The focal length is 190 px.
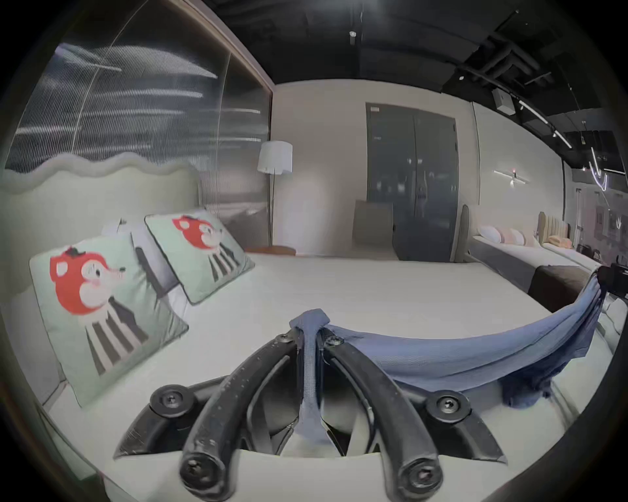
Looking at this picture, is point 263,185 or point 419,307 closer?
point 419,307

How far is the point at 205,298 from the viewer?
0.592m

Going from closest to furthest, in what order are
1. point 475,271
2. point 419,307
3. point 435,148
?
1. point 419,307
2. point 475,271
3. point 435,148

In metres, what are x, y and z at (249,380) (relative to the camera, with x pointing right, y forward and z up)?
(-0.025, 0.058, -0.051)

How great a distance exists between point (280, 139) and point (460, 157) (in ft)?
8.925

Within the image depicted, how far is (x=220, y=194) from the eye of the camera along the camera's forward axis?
1.485 m

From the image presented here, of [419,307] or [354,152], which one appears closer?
[419,307]

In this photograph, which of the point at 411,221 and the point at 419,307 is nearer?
the point at 419,307

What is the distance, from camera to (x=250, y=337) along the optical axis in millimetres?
431

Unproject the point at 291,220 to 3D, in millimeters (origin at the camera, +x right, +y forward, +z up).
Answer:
(-321, 2573, 429)

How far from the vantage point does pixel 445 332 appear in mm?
413

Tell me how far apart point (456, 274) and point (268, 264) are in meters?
1.008

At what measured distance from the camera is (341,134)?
2210 mm

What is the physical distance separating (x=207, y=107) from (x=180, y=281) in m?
1.441

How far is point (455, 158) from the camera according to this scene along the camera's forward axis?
79.81 inches

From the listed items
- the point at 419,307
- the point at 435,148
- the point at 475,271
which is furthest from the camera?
the point at 435,148

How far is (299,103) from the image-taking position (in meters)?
2.151

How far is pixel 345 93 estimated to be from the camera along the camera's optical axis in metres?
2.018

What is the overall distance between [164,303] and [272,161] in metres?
1.673

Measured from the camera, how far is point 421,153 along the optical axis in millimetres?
2113

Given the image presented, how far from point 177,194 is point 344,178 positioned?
2026 millimetres

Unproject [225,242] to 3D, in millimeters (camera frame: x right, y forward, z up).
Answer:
(-409, 793, 40)

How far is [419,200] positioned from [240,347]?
2.706 metres
